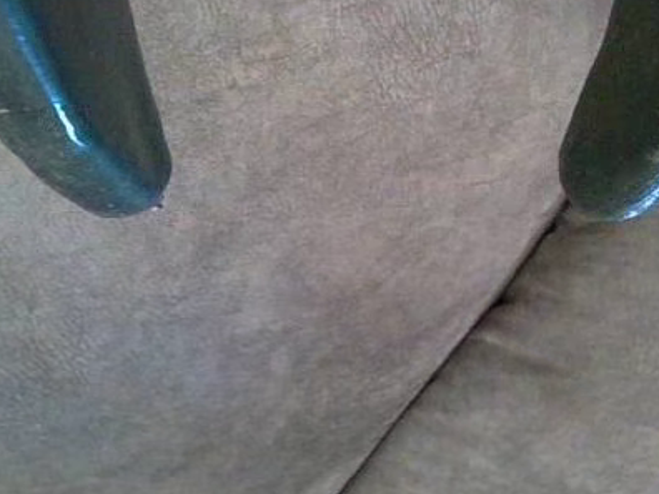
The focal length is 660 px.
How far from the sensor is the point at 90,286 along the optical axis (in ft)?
1.064

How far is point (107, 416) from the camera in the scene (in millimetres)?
390

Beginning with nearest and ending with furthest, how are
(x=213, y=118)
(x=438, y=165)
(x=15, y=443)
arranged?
(x=213, y=118)
(x=438, y=165)
(x=15, y=443)

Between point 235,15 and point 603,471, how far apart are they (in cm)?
35.5

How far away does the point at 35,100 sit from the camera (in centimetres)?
6.6

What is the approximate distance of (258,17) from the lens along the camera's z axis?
0.280m

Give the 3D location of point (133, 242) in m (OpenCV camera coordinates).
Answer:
(-0.091, -0.002, 0.315)

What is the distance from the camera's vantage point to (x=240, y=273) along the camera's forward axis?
0.345 m

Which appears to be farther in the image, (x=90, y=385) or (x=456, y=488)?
(x=456, y=488)

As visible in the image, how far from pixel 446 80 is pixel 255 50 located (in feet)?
0.322

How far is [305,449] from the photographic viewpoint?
18.95 inches

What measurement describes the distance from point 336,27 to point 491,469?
0.324 meters

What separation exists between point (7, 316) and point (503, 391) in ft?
0.986

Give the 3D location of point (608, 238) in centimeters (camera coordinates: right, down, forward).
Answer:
(16.0, -0.5, 37.2)

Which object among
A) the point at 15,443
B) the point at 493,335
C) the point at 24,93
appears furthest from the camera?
the point at 493,335

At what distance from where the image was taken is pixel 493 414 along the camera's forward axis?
44.8 centimetres

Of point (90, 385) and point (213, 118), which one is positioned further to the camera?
point (90, 385)

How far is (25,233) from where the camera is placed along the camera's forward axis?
0.298 metres

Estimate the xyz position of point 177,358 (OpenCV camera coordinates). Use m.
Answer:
(-0.084, 0.062, 0.371)

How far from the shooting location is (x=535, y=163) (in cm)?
37.3

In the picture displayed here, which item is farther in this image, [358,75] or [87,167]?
[358,75]

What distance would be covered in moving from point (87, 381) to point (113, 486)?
0.113 meters

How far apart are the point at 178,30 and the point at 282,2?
0.045 m
